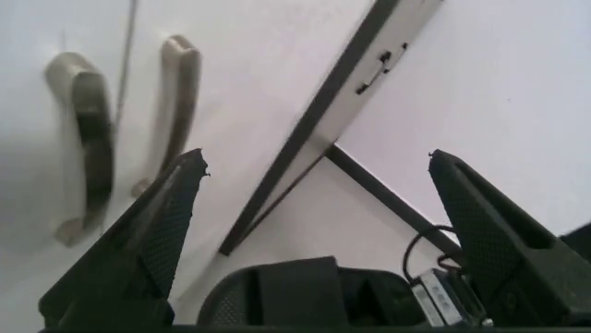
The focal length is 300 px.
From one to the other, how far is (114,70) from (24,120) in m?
0.04

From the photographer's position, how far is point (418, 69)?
1.13 meters

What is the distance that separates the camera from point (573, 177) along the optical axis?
1063 mm

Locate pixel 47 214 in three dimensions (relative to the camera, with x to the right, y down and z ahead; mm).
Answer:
(-112, 20, 138)

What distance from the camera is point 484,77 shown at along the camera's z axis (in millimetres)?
1049

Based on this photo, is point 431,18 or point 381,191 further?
point 381,191

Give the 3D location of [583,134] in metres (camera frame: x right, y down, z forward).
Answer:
(0.994, -0.119, 1.005)

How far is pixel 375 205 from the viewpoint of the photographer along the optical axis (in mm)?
1395

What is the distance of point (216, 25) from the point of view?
0.19 m

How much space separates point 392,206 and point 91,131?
4.669ft

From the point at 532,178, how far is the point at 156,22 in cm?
138.1

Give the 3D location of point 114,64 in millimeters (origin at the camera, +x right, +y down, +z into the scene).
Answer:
(-79, -48, 135)

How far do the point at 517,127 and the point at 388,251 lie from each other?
0.66 meters

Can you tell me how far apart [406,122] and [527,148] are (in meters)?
0.43

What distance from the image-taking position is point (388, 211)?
1.42 m

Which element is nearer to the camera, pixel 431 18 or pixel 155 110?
pixel 155 110

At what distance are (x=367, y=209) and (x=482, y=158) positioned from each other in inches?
19.47

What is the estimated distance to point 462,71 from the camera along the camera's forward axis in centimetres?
107.2

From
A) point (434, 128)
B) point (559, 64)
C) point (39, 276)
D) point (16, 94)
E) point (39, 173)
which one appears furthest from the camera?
point (434, 128)

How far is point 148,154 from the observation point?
0.19 meters

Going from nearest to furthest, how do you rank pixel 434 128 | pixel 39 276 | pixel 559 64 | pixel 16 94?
pixel 16 94 < pixel 39 276 < pixel 559 64 < pixel 434 128

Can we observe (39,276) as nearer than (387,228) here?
Yes

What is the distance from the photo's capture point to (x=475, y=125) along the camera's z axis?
44.35 inches
